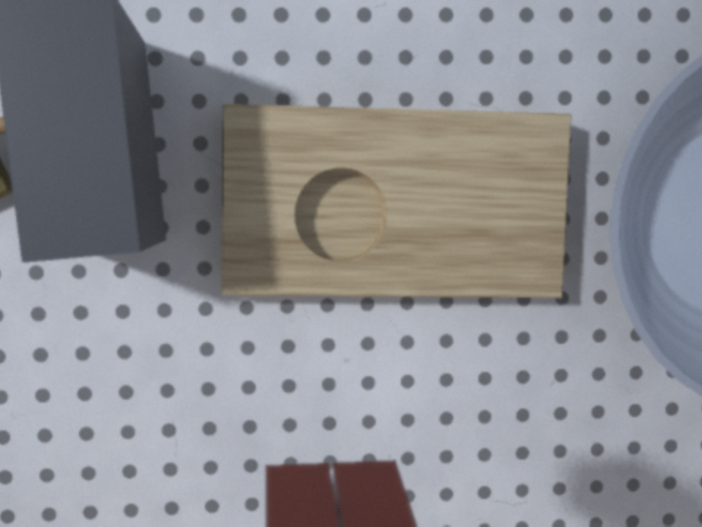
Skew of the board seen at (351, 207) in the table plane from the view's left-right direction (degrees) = 1°
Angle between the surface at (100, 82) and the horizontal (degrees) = 0°
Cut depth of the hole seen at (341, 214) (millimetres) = 10 mm
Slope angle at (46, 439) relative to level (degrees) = 0°
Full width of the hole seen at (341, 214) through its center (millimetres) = 33 mm
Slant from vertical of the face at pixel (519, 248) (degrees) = 90°
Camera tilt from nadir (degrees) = 10°
